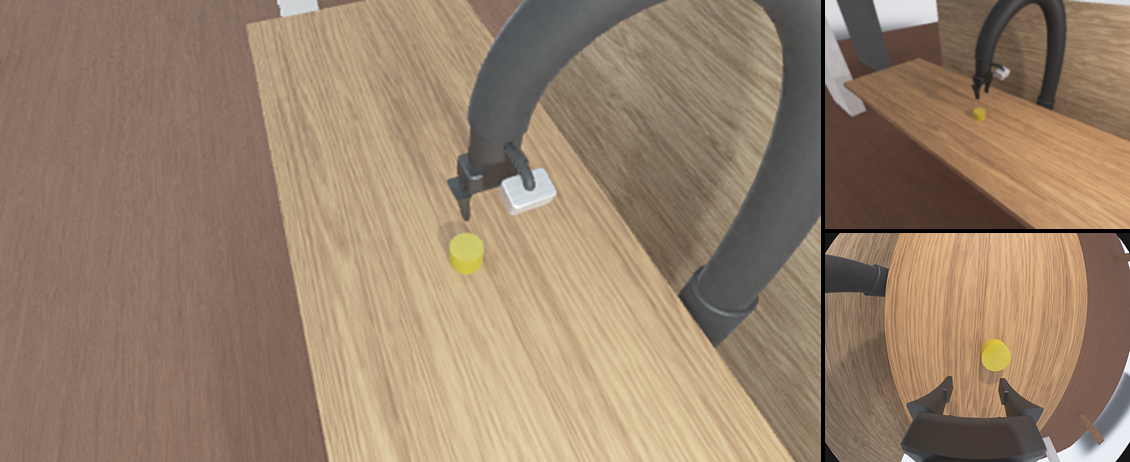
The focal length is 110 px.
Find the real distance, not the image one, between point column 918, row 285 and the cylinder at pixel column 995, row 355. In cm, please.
21.3 cm
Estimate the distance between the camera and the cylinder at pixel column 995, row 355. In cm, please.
19.2 cm
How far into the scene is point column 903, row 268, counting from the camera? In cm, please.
17.2 cm
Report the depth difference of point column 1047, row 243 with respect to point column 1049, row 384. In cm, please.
-10.7 cm
